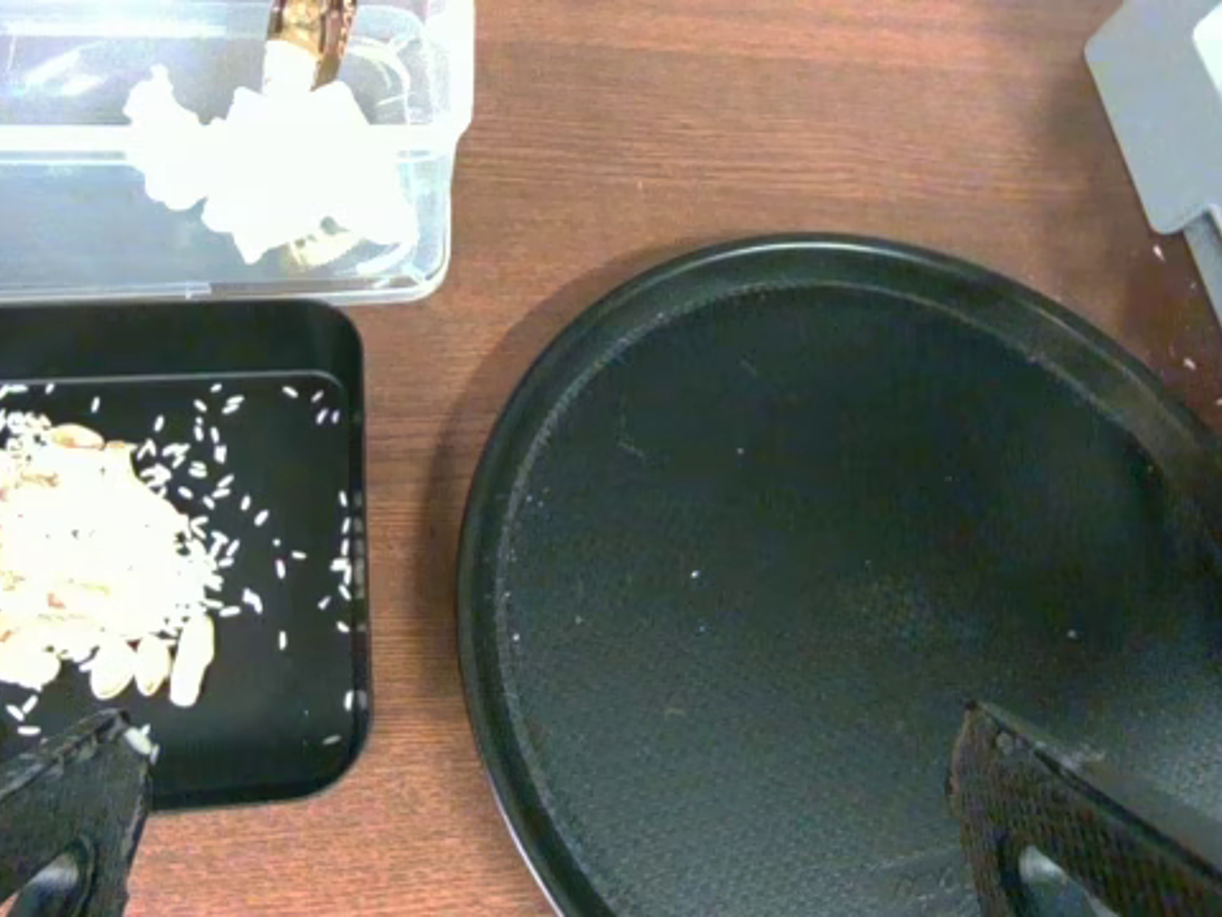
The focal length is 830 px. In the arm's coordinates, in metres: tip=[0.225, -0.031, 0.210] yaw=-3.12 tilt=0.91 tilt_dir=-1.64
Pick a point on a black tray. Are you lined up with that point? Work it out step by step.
Black tray: at (266, 739)
Going straight down, the gripper lands at: (476, 824)
Gap right in the picture ≈ -0.076 m
Gap up in the picture ≈ 0.028 m
Picture right, in the arm's axes = (cos(yaw), sin(yaw)) = (cos(-3.12), sin(-3.12)) = (-1.000, -0.022)
Picture up, in the arm's axes = (-sin(yaw), cos(yaw)) = (0.022, -1.000)
Move = gap right · picture right + gap up · picture up = -0.076 · (-1.000, -0.022) + 0.028 · (0.022, -1.000) = (0.077, -0.026) m
New position = tip + move = (0.225, -0.031) + (0.077, -0.026) = (0.302, -0.057) m
Distance to move = √(0.077² + (-0.026)²) = 0.081 m
Lined up (within 0.02 m)? 0.081 ≥ 0.02, so no
